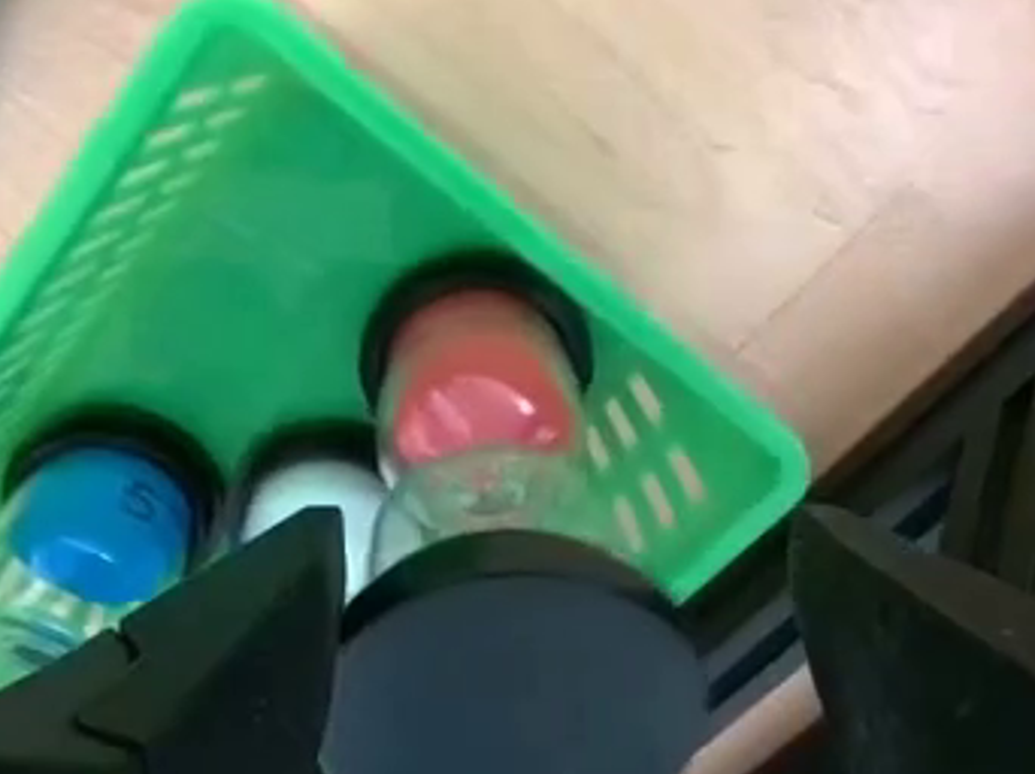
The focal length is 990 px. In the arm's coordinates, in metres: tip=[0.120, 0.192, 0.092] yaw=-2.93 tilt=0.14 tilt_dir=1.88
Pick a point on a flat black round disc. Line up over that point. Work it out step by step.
Flat black round disc: at (503, 693)
Going straight down, the gripper lands at: (563, 545)
Gap right in the image ≈ -0.007 m
Gap up in the image ≈ -0.010 m
Image right, in the arm's axes = (cos(yaw), sin(yaw)) = (cos(-2.93), sin(-2.93)) = (-0.978, -0.210)
Image up, in the arm's axes = (-sin(yaw), cos(yaw)) = (0.210, -0.978)
Move = gap right × image right + gap up × image up = -0.007 × (-0.978, -0.210) + (-0.010) × (0.210, -0.978) = (0.005, 0.011) m
New position = tip + move = (0.120, 0.192) + (0.005, 0.011) = (0.125, 0.203) m
Length of the move = √(0.005² + 0.011²) = 0.012 m
Lined up before the move (within 0.02 m)? 0.012 < 0.02, so yes
